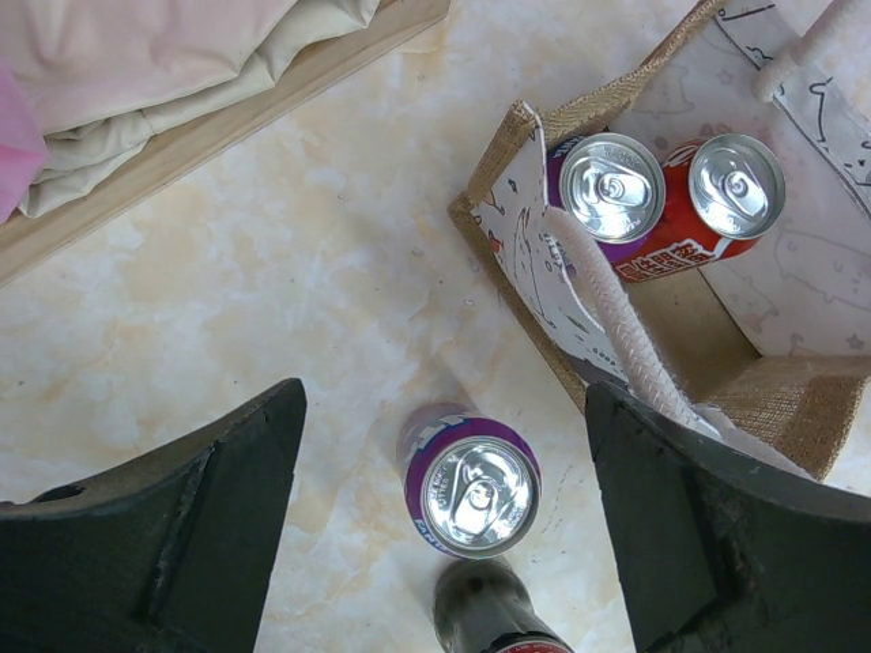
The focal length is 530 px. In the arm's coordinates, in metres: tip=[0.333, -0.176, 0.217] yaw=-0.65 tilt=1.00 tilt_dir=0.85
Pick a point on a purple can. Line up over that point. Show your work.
Purple can: pixel (606, 177)
Where the gripper would land: (416, 396)
Offset right in the image ≈ 0.085 m
Offset up in the image ≈ 0.102 m
Image right, in the arm's axes = (cos(yaw), sin(yaw)) = (cos(-0.65), sin(-0.65)) = (0.796, -0.605)
Image up, in the arm's axes = (-sin(yaw), cos(yaw)) = (0.605, 0.796)
Move = offset right * image right + offset up * image up = 0.085 * (0.796, -0.605) + 0.102 * (0.605, 0.796) = (0.129, 0.030) m
Goal = tip + move = (0.333, -0.176) + (0.129, 0.030) = (0.462, -0.146) m
Length of the move = sqrt(0.129^2 + 0.030^2) = 0.132 m
Lined up to begin with (within 0.02 m)? 0.132 >= 0.02, so no
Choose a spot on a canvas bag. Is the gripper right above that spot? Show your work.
Canvas bag: pixel (796, 404)
Where the gripper would land: (416, 396)
Offset right in the image ≈ 0.174 m
Offset up in the image ≈ -0.006 m
Image right, in the arm's axes = (cos(yaw), sin(yaw)) = (cos(-0.65), sin(-0.65)) = (0.796, -0.605)
Image up, in the arm's axes = (-sin(yaw), cos(yaw)) = (0.605, 0.796)
Move = offset right * image right + offset up * image up = 0.174 * (0.796, -0.605) + (-0.006) * (0.605, 0.796) = (0.135, -0.110) m
Goal = tip + move = (0.333, -0.176) + (0.135, -0.110) = (0.468, -0.286) m
Length of the move = sqrt(0.135^2 + (-0.110)^2) = 0.174 m
Lined up (within 0.02 m)? 0.174 >= 0.02, so no
